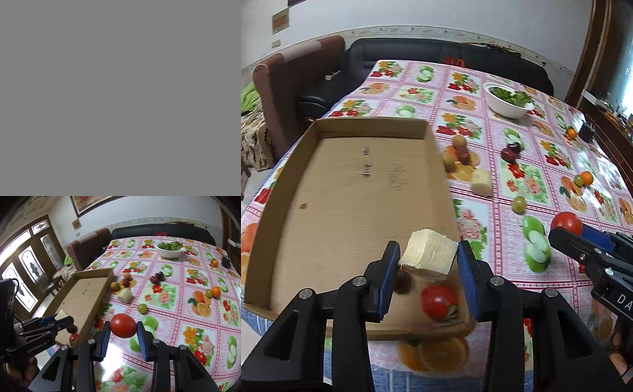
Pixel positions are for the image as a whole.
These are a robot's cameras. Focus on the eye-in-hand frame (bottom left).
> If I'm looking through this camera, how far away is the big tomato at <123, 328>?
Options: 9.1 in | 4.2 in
4.2 in
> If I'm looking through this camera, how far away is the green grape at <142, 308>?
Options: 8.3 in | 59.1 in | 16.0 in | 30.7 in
8.3 in
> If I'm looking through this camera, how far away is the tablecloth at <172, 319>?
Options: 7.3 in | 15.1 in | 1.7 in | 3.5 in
7.3 in
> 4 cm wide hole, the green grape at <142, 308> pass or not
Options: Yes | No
Yes
